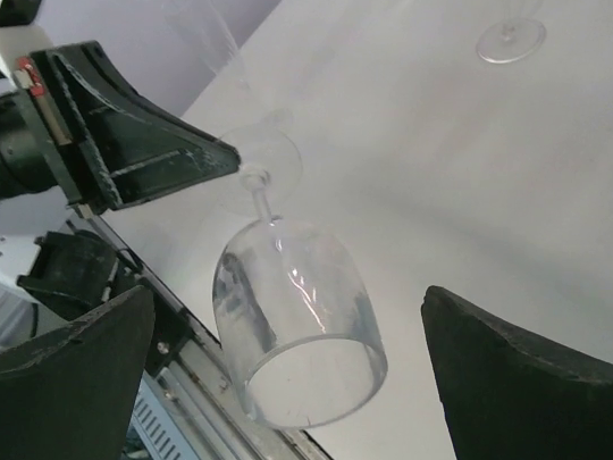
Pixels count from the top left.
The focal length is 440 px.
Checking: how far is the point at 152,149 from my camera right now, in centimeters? 28 centimeters
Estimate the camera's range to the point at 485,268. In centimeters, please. 39 centimeters
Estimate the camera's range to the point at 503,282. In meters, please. 0.38 meters
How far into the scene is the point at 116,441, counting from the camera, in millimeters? 113 millimeters
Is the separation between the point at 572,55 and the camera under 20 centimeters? No
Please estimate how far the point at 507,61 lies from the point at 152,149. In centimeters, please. 41 centimeters
